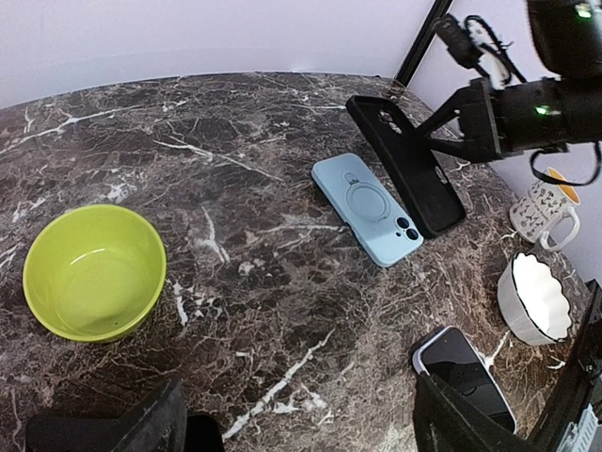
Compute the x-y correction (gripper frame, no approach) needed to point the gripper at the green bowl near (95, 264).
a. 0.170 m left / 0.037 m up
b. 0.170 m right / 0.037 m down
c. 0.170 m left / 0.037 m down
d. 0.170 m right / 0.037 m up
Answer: c
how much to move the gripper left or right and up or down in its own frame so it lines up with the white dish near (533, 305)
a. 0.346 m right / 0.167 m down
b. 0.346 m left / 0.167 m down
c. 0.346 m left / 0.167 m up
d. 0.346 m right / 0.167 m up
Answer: a
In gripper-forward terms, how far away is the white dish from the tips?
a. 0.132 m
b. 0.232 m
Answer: b
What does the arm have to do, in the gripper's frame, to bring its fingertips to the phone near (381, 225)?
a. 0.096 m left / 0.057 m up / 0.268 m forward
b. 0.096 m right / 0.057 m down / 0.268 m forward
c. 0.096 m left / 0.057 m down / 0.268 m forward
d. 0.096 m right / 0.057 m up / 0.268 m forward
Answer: b
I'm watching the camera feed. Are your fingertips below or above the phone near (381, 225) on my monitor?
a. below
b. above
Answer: a
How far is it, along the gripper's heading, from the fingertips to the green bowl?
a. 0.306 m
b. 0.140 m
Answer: b
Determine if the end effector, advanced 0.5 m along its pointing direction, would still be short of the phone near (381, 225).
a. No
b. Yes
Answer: a
